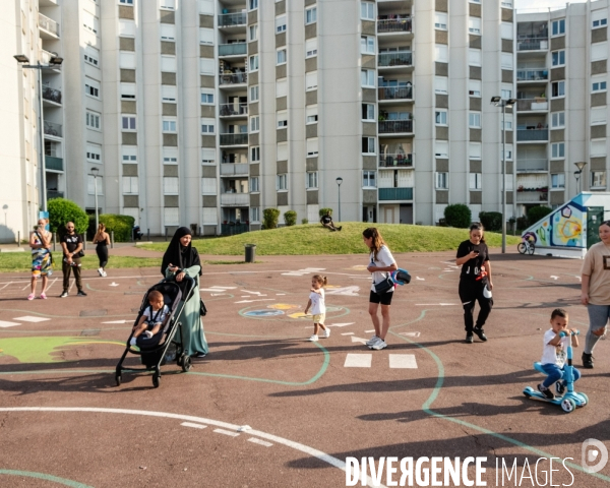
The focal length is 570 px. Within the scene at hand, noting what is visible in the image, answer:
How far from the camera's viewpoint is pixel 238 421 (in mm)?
5910

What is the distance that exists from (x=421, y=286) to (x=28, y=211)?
113ft

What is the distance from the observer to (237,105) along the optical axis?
57.6 meters

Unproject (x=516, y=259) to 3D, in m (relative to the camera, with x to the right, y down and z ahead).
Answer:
(9.81, 0.73, 26.34)

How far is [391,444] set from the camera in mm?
5262

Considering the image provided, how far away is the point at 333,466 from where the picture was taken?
483 centimetres

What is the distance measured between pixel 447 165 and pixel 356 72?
483 inches

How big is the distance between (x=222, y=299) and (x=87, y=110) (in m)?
44.8

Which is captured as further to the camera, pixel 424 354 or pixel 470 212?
pixel 470 212

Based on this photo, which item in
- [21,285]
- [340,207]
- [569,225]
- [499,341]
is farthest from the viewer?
[340,207]

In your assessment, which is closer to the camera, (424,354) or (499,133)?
(424,354)

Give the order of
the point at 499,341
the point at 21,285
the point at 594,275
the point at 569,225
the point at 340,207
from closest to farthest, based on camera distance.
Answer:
the point at 594,275
the point at 499,341
the point at 21,285
the point at 569,225
the point at 340,207

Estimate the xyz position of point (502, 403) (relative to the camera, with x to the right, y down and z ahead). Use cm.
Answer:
(222, 179, 640)

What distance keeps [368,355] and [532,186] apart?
55913 mm

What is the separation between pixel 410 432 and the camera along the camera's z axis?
5.54 m

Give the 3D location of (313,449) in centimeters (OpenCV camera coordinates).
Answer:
(8, 187, 517)

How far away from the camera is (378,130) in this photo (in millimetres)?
52719

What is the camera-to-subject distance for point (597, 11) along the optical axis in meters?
56.0

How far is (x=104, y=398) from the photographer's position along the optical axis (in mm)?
6754

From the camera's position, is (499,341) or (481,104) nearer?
(499,341)

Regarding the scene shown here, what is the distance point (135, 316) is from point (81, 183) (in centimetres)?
4421

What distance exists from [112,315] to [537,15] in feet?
197

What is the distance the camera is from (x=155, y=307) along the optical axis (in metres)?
7.53
